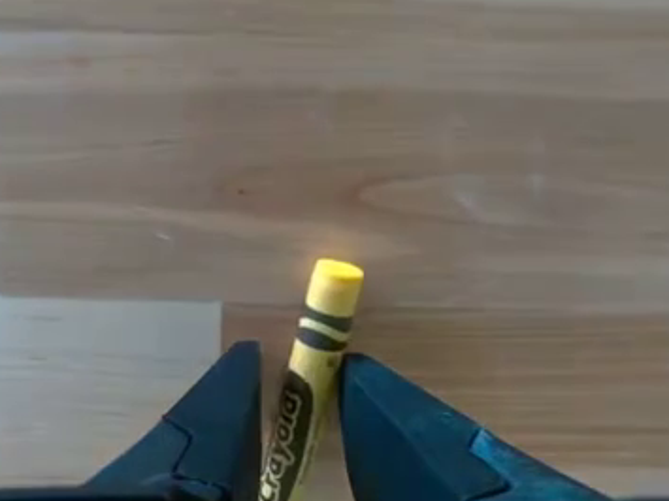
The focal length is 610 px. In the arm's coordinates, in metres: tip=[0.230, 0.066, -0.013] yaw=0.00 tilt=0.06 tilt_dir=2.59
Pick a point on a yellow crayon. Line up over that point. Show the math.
Yellow crayon: at (304, 400)
Going straight down, the gripper lands at: (313, 374)
Error right in the picture ≈ -0.001 m
Error up in the picture ≈ -0.003 m
Picture right, in the arm's axes = (cos(yaw), sin(yaw)) = (cos(0.00), sin(0.00)) = (1.000, 0.000)
Picture up, in the arm's axes = (-sin(yaw), cos(yaw)) = (0.000, 1.000)
Move = error right × picture right + error up × picture up = -0.001 × (1.000, 0.000) + (-0.003) × (0.000, 1.000) = (-0.001, -0.003) m
Target = tip + move = (0.230, 0.066) + (-0.001, -0.003) = (0.229, 0.063) m
Length of the move = √((-0.001)² + (-0.003)²) = 0.003 m
Lined up already (within 0.02 m)? 0.003 < 0.02, so yes
